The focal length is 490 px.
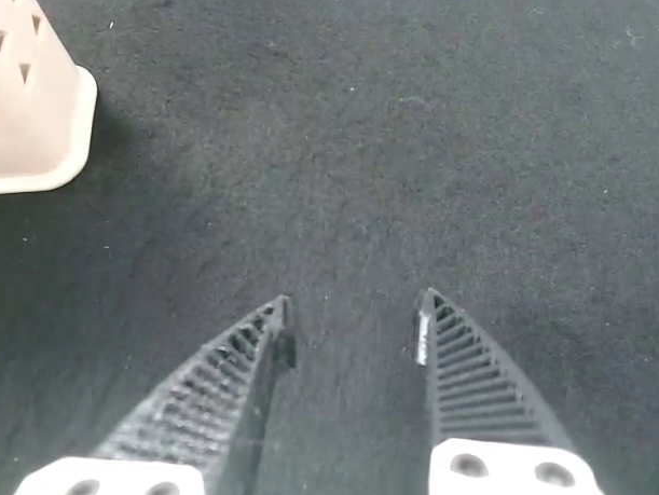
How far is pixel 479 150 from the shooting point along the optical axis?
241 mm

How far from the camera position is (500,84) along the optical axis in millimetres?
255

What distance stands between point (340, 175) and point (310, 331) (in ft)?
0.259

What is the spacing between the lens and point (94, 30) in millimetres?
278

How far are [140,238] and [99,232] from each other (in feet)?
0.064

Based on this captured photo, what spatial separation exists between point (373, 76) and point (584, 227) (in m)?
0.127

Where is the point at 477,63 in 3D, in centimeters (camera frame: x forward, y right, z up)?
(26.0, 7.8, 9.8)

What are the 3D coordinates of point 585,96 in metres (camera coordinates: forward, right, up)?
(0.252, 0.131, 0.078)

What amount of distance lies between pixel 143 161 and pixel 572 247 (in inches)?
8.02

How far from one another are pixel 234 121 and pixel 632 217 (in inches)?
7.75

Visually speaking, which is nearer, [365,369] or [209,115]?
[365,369]

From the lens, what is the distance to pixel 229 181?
23.5 cm

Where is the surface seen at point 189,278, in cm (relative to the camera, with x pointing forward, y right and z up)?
(21.3, -6.1, -1.4)

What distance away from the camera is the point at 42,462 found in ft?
0.614

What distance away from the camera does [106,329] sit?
206 millimetres

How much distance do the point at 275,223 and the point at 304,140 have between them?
49mm

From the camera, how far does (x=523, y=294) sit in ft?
0.679

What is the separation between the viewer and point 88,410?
0.193m

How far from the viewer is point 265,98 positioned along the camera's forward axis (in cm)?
25.7

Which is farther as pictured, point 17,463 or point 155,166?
point 155,166

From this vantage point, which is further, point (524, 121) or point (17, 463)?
point (524, 121)
